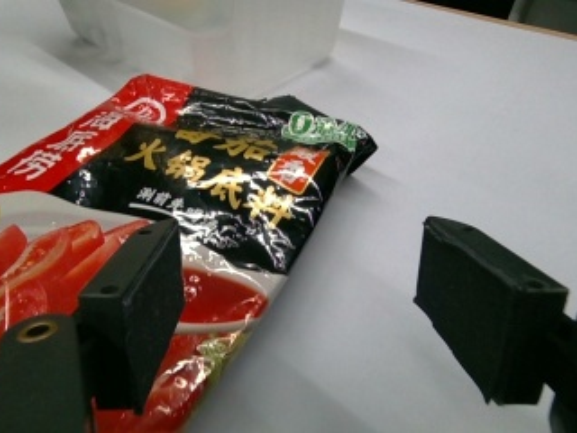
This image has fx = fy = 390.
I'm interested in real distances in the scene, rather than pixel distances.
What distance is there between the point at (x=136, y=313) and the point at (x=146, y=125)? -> 13.3 centimetres
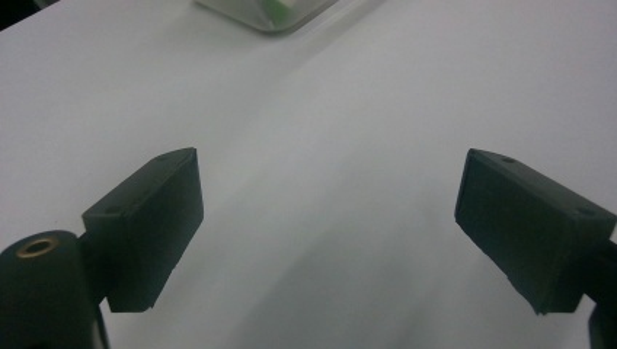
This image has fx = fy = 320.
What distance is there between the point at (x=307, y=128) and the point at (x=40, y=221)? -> 14.7 centimetres
